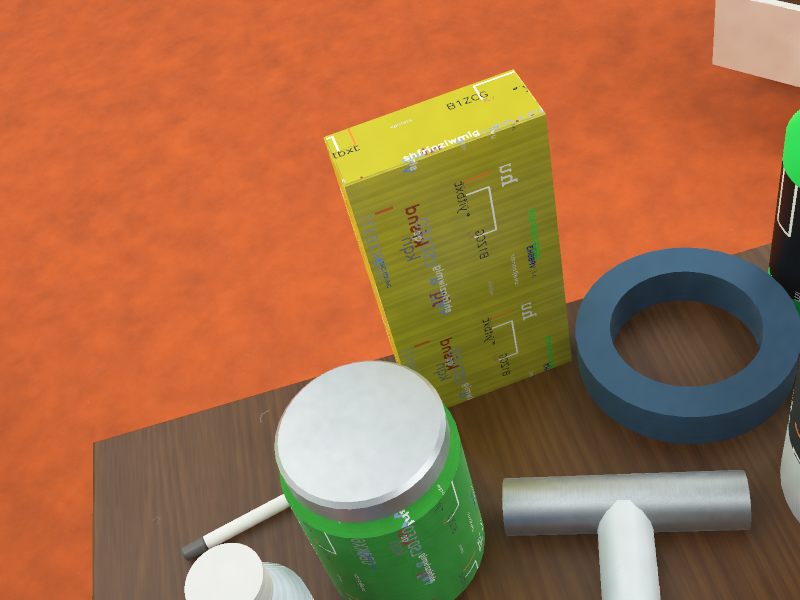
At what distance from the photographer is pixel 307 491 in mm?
386

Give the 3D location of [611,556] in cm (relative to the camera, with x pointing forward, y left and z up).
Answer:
(43.1, -9.3, -11.3)

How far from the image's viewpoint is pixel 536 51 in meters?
1.839

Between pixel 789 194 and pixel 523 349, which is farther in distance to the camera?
pixel 523 349

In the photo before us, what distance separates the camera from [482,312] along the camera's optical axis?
482 mm

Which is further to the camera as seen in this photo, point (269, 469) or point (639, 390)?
point (269, 469)

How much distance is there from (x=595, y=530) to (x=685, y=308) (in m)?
0.151

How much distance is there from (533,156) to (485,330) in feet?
0.347

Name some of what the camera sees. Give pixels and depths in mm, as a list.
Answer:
- box (460,235): 440 mm

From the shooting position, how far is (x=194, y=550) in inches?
19.43

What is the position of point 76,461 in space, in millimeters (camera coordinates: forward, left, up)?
(1412, 466, -233)

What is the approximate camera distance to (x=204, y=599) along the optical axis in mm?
355

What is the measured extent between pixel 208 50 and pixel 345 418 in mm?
1796

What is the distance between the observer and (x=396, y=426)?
39.8cm

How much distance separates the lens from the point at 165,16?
7.188 ft

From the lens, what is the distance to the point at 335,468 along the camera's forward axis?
1.281ft

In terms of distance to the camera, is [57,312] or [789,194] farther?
[57,312]

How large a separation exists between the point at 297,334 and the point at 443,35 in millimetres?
765
